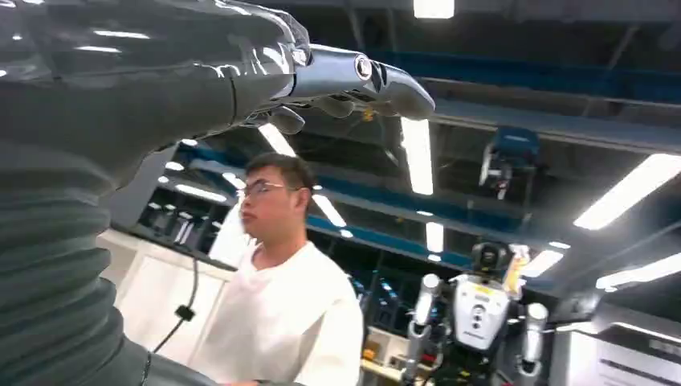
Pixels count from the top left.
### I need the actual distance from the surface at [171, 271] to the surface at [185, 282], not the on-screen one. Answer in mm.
It's about 36 millimetres.

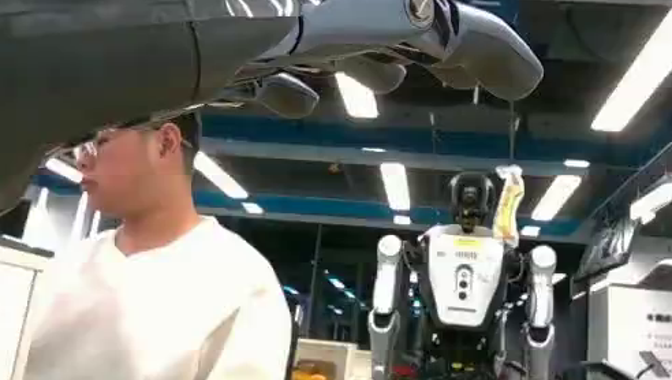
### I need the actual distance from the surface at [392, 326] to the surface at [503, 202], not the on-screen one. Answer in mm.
It's about 542 millimetres.

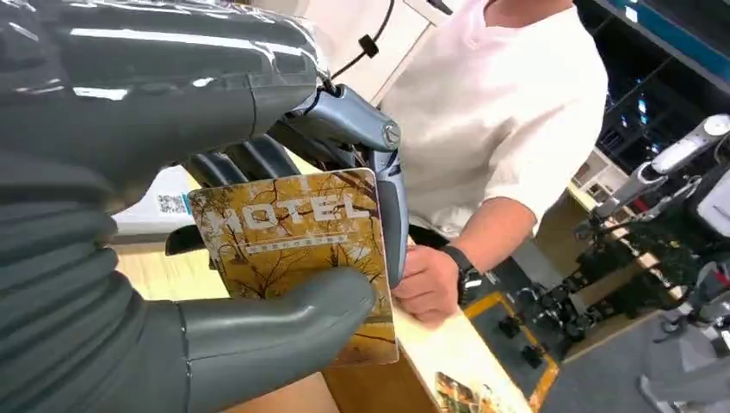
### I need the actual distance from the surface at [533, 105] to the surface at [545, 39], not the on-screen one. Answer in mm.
It's about 108 millimetres.

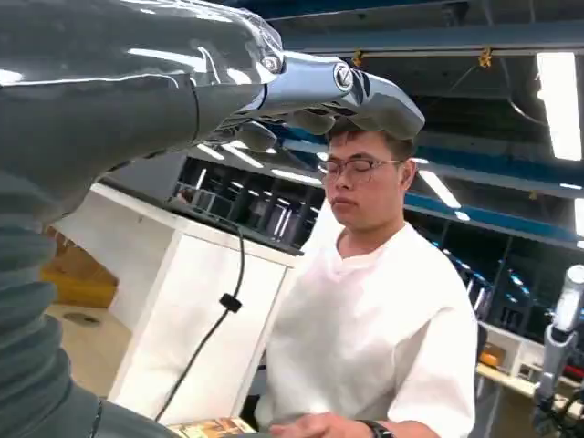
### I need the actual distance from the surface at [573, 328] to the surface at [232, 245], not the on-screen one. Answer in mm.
It's about 1502 millimetres.

